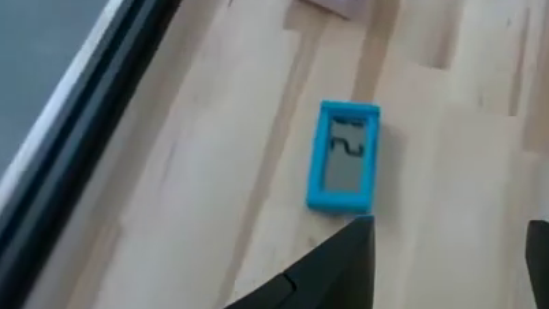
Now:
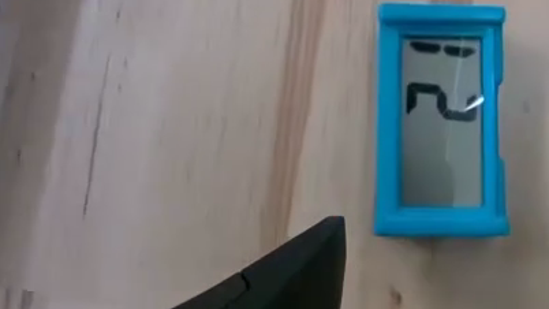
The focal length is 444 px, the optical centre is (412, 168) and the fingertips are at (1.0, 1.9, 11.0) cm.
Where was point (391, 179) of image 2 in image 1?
[317, 179]
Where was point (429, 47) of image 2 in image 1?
[342, 121]
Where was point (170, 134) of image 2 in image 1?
[211, 157]
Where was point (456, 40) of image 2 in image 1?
[355, 119]
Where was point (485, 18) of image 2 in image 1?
[370, 110]
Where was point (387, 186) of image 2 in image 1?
[315, 182]
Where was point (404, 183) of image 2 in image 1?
[324, 181]
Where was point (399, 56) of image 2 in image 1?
[328, 124]
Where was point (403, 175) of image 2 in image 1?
[324, 177]
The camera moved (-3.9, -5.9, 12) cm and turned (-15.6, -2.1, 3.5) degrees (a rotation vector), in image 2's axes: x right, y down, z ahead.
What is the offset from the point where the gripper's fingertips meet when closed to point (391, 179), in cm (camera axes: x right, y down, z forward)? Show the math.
Match in image 1: (317, 179)
Lens distortion: small
Corrected for the turn = (317, 179) rotated by (15.6, 2.1, -3.5) degrees = (329, 62)
Parallax in y = 62 - 179 = -117 px
Pixels from centre = 62 - 168 = -106 px
Depth = (focal length * move down - pixels from centre * move ahead) / parallax = (444 * (-5.9) - (-106) * 12) / (-117) = (-2619.6 - (-1272)) / (-117) = -1347.6 / (-117) = 11.5 cm
Right of the camera = (x - centre x) * depth / focal length = (391 - 412) * 11.5 / 444 = -0.5 cm
Down from the camera = (y - centre y) * depth / focal length = (179 - 168) * 11.5 / 444 = 0.3 cm
Offset = (right, down, depth) - fingertips = (-0.5, 0.3, 11.5) - (1.0, 1.9, 11.0) = (-1.5, -1.6, 0.5) cm
Between the fingers? maybe
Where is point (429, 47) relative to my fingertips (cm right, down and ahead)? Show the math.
Match in image 1: (342, 121)
Lens distortion: small
Corrected for the turn = (342, 121) rotated by (15.6, 2.1, -3.5) degrees = (348, -3)
Parallax in x = 348 - 429 = -81 px
Pixels from centre = 348 - 412 = -64 px
Depth = (focal length * move right - pixels from centre * move ahead) / parallax = (444 * (-3.9) - (-64) * 12) / (-81) = (-1731.6 - (-768)) / (-81) = -963.6 / (-81) = 11.9 cm
Right of the camera = (x - centre x) * depth / focal length = (429 - 412) * 11.9 / 444 = 0.5 cm
Down from the camera = (y - centre y) * depth / focal length = (47 - 168) * 11.9 / 444 = -3.2 cm
Offset = (right, down, depth) - fingertips = (0.5, -3.2, 11.9) - (1.0, 1.9, 11.0) = (-0.5, -5.1, 0.9) cm
Between the fingers? no
